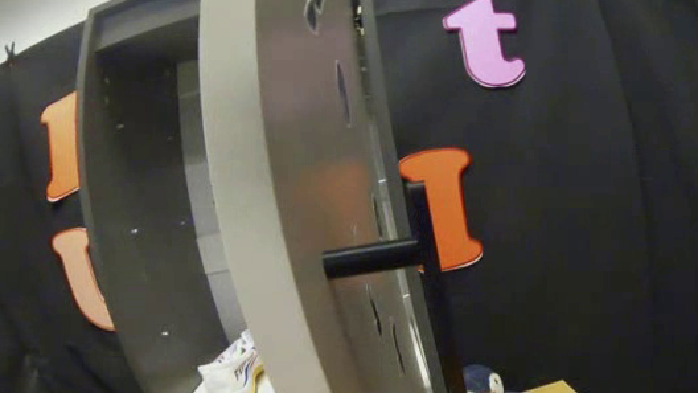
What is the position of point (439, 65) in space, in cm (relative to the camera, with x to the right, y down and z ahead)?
(16.7, -30.5, 82.7)

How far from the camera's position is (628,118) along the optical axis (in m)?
0.81

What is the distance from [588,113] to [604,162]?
12.8 cm

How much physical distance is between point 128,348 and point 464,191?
656mm

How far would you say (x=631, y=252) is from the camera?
793 mm

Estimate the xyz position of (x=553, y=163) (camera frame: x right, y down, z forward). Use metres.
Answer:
(0.409, -0.084, 0.809)

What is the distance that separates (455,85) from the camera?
82.3 centimetres

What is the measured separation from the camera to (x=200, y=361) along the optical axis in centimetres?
59.1

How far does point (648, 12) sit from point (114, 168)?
107.1cm

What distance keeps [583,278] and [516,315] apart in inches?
6.89

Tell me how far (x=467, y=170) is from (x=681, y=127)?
0.48 meters

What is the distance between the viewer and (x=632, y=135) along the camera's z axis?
2.643 ft

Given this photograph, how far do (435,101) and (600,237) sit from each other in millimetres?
480

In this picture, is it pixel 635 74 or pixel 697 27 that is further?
pixel 635 74

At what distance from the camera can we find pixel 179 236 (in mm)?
661

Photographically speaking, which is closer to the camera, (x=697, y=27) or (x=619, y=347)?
(x=697, y=27)

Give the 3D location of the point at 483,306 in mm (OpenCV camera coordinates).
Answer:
(263, 253, 811)

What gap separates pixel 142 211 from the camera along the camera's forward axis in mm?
569

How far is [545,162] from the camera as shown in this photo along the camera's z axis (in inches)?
31.90

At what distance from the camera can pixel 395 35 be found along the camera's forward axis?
0.83 meters
